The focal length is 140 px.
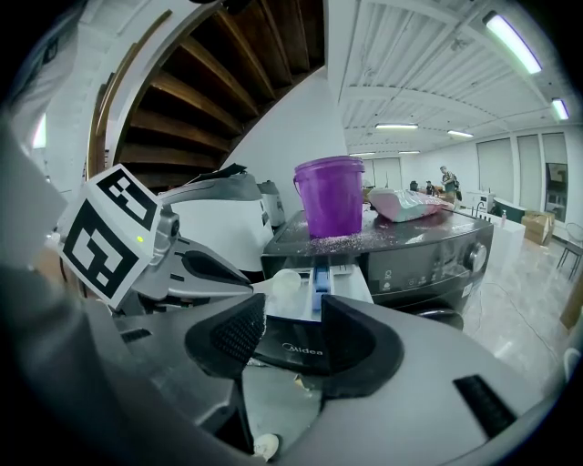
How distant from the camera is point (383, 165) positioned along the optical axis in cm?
449.0

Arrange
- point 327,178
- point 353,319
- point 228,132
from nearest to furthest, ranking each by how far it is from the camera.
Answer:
point 353,319, point 327,178, point 228,132

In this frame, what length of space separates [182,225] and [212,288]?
0.418 meters

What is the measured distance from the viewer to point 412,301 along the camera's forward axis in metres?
0.218

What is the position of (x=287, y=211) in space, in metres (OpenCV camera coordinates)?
(-0.064, -0.210, 1.722)

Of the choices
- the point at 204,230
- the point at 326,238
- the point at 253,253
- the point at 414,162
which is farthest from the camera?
the point at 414,162

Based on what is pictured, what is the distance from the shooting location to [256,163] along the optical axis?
155.7 cm

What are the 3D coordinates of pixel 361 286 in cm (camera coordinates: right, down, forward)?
(11.3, 9.6, 20.4)

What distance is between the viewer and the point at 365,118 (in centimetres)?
265.9

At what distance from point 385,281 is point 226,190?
1.727 ft

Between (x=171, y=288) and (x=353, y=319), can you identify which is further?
(x=171, y=288)

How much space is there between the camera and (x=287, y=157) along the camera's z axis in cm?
150.4

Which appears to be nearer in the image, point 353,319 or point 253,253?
point 353,319

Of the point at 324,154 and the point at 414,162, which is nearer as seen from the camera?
the point at 324,154

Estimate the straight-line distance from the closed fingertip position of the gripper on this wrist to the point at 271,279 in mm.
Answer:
85

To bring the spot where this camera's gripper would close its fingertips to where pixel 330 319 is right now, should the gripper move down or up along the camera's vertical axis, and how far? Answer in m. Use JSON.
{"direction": "down", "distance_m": 0.018}

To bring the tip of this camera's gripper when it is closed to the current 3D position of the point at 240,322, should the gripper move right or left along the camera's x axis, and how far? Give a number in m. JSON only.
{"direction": "left", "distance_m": 0.025}

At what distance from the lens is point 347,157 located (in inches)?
9.68

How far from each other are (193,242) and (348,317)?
19.3 centimetres

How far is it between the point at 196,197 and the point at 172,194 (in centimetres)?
12.4

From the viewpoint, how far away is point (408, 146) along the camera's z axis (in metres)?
3.819

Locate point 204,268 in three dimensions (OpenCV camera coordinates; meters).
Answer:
(-0.111, 0.051, 0.153)

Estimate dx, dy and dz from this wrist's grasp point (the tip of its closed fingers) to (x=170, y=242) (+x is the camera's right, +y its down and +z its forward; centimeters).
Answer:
(-11.9, -3.8, 0.8)

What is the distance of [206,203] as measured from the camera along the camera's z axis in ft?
1.342

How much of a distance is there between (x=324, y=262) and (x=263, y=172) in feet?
5.205

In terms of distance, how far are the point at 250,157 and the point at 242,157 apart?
0.327 feet

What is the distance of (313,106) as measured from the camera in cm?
128.6
